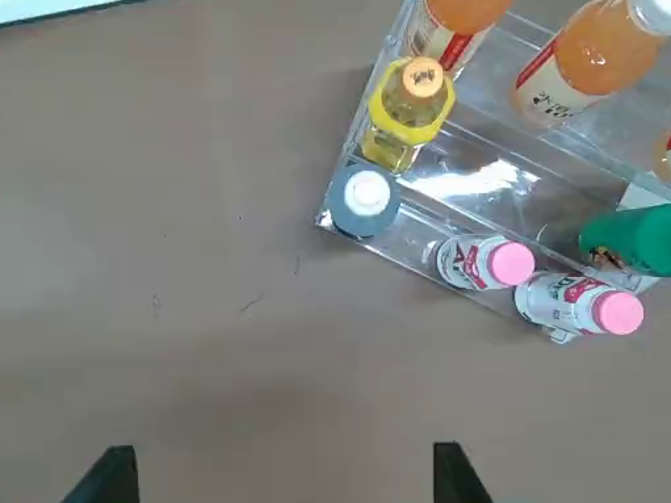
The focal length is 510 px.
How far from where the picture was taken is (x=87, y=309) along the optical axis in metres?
0.67

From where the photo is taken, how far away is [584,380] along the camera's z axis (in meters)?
0.66

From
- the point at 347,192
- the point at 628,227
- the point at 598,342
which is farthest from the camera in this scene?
the point at 598,342

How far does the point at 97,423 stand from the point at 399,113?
57.1 cm

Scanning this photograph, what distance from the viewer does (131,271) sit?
26.18 inches

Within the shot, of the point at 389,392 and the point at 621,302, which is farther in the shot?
the point at 389,392

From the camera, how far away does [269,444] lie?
0.67 metres

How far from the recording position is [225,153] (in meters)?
0.67

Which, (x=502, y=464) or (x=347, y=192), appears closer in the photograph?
(x=347, y=192)

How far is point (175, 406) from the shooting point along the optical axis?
665mm

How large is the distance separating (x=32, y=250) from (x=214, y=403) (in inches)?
12.60

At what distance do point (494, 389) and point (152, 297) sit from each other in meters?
0.47

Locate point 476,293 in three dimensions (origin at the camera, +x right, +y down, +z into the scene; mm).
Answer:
(181, 55, 663)

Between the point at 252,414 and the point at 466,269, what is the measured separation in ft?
1.12

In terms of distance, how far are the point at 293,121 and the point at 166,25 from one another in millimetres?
210

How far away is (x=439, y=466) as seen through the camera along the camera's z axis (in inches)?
5.13

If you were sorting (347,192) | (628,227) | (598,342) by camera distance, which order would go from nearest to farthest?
(347,192) < (628,227) < (598,342)

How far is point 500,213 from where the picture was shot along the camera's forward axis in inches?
23.93

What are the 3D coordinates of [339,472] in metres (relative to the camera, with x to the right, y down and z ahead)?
(0.005, 0.293, 0.665)

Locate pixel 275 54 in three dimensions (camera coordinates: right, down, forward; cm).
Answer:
(-7.9, -25.5, 66.4)

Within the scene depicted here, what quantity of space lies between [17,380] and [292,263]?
1.333 ft

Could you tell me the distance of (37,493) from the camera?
2.182 feet

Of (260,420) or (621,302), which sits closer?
(621,302)
